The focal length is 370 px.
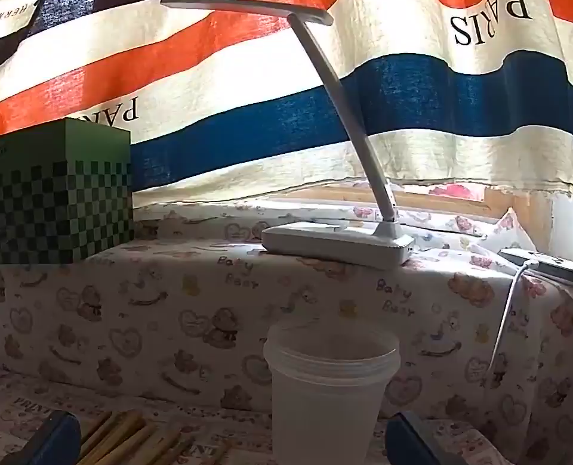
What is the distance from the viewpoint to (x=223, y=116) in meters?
0.399

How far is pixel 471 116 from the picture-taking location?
0.313 m

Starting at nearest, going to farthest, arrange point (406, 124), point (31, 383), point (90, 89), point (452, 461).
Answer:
point (452, 461)
point (406, 124)
point (31, 383)
point (90, 89)

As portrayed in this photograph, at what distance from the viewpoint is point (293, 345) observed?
0.261 meters

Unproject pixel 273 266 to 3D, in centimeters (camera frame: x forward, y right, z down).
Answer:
(29.7, -1.0, 2.8)

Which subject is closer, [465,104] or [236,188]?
[465,104]

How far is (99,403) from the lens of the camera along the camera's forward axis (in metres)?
0.293

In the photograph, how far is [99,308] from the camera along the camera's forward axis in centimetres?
30.6

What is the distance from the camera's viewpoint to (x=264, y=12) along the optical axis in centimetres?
34.4

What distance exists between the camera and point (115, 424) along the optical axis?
26.4cm

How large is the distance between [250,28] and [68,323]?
375mm

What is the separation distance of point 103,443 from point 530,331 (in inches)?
15.38

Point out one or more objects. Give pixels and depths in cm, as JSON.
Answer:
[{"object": "translucent white plastic cup", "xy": [327, 394], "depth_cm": 20.6}, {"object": "white desk lamp", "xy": [348, 239], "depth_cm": 29.8}]

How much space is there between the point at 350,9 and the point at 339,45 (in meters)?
0.043

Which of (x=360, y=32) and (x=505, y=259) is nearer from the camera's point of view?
(x=360, y=32)

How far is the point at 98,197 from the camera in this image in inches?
12.90

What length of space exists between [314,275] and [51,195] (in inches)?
9.36

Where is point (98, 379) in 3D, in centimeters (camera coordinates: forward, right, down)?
(31.3, -19.0, 14.4)
